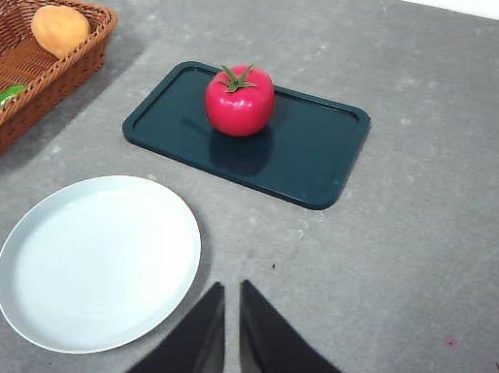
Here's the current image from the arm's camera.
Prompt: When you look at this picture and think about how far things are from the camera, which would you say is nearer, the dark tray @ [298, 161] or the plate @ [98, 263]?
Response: The plate

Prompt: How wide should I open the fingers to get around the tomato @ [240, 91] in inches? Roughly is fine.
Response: ~3 in

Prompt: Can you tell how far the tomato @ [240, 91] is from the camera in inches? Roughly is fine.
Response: ~18 in

